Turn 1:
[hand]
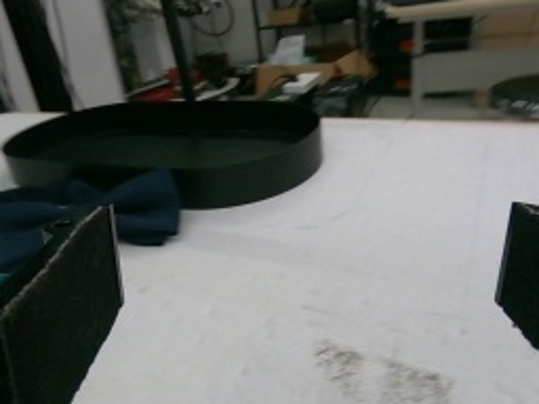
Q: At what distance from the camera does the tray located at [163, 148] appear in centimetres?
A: 43.1
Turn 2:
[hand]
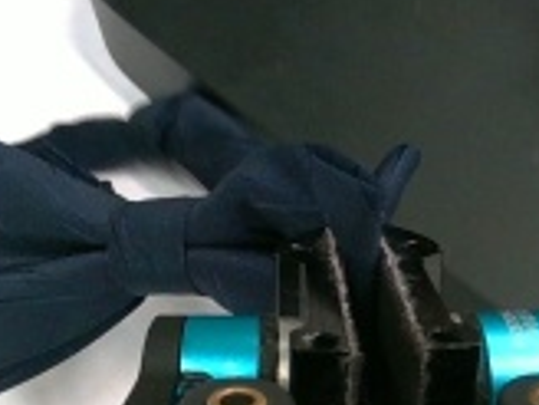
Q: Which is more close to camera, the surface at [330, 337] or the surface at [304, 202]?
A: surface at [330, 337]
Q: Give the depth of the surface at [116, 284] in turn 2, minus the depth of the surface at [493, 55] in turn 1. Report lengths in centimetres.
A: -159.8
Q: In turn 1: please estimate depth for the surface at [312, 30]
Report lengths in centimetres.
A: 315.4
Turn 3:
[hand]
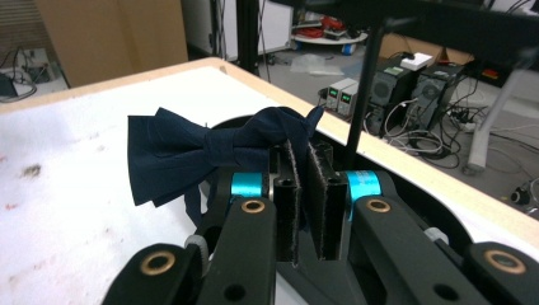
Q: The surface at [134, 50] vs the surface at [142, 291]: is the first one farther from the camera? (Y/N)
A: Y
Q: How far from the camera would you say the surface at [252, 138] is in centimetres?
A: 10.9
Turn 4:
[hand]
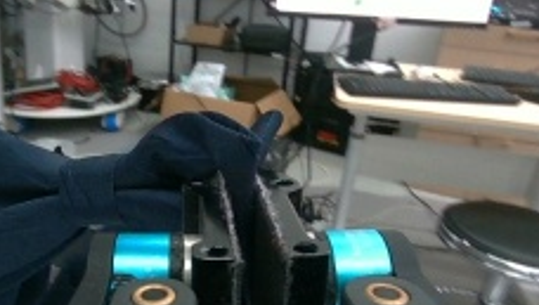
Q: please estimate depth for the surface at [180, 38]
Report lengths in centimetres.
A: 307.5
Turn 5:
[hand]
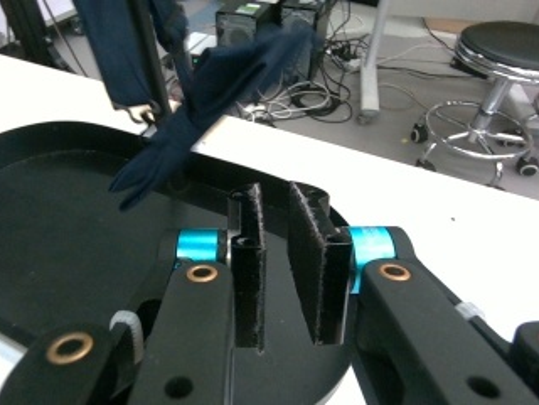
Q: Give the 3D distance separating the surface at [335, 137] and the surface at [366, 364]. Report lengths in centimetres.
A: 143.9
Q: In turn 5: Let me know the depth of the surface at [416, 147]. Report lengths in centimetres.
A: 142.7
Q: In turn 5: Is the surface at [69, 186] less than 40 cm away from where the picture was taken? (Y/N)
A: Y
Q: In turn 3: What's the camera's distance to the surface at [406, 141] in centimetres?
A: 155.8
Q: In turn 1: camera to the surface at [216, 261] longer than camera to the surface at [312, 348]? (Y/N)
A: Y
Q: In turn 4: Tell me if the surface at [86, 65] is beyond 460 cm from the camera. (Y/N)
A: N
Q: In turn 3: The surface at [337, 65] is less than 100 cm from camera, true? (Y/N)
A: N
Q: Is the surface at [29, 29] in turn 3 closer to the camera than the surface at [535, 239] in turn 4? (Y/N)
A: N
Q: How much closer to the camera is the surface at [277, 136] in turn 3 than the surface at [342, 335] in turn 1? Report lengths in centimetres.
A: 8.4
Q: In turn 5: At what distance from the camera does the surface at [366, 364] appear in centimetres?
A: 7.0
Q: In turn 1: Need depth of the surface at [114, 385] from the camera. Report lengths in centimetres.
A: 17.5
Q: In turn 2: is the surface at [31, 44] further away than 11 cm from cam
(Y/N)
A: Y
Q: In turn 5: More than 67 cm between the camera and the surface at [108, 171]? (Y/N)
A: N
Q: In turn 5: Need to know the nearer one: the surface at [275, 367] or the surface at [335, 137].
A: surface at [275, 367]
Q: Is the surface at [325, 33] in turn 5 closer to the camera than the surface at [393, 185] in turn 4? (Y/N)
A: Y
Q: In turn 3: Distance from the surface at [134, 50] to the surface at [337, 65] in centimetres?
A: 162.0
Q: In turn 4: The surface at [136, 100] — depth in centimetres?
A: 296.9
